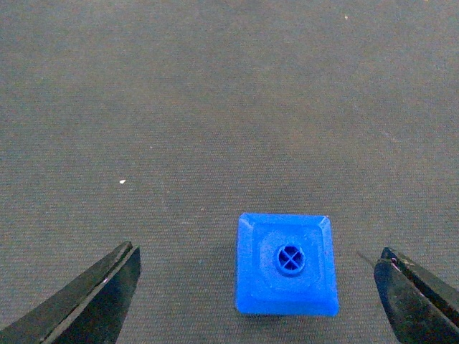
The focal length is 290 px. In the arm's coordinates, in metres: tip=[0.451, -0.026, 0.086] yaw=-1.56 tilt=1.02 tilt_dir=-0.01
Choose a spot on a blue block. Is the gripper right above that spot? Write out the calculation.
Blue block: pixel (287, 264)
Where the gripper would land: (254, 263)
Gap right in the image: about 0.014 m
Gap up in the image: about -0.001 m
Image right, in the arm's axes = (cos(yaw), sin(yaw)) = (cos(-1.56), sin(-1.56)) = (0.011, -1.000)
Image up, in the arm's axes = (-sin(yaw), cos(yaw)) = (1.000, 0.011)
Move = gap right * image right + gap up * image up = 0.014 * (0.011, -1.000) + (-0.001) * (1.000, 0.011) = (-0.001, -0.014) m
New position = tip + move = (0.451, -0.026) + (-0.001, -0.014) = (0.450, -0.040) m
Distance to move = sqrt((-0.001)^2 + (-0.014)^2) = 0.014 m
Lined up (within 0.02 m)? 0.014 < 0.02, so yes
